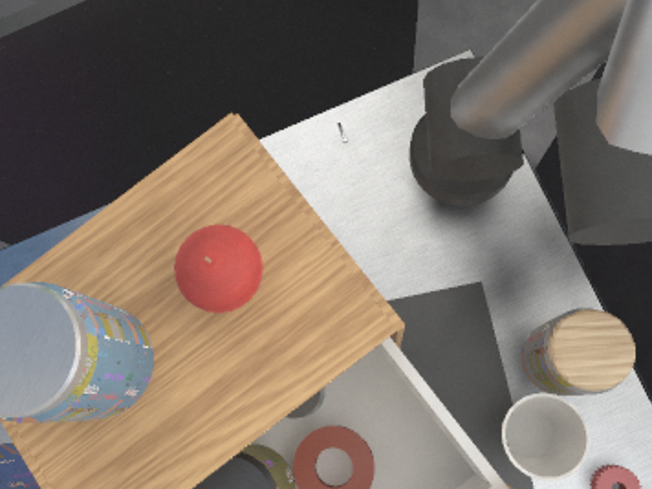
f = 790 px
From this vantage point, how far off is the cup located at (546, 436)?
31.9 inches
Estimate the distance from the camera to the point at (427, 92).
30.2 inches
Looking at this photo, what's the depth of the point at (464, 174)?
30.7 inches
I want the one farther from the camera, the point at (105, 195) or the point at (539, 460).
the point at (105, 195)
Check whether the distance from the camera to the point at (453, 200) exceeds 58 inches.
no
